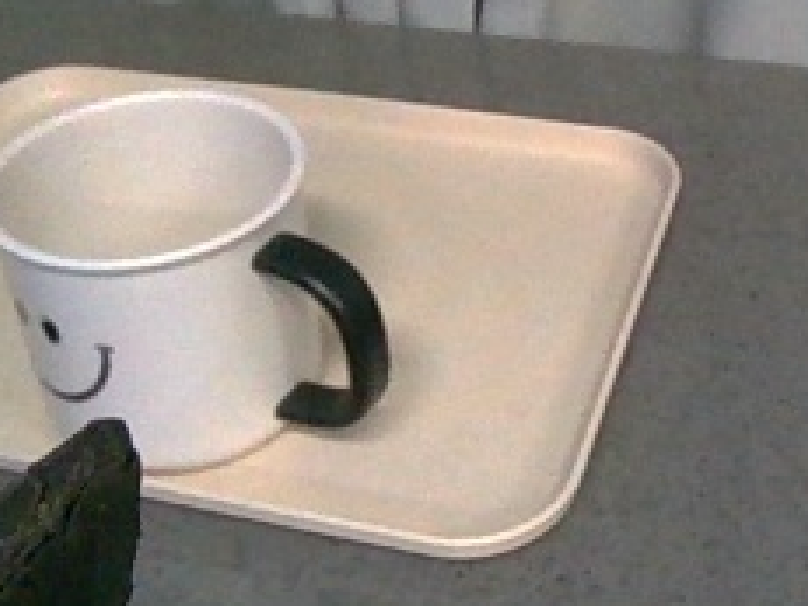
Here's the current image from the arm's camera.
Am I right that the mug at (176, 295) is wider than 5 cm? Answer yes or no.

Yes.

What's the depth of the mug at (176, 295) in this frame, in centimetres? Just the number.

38.3

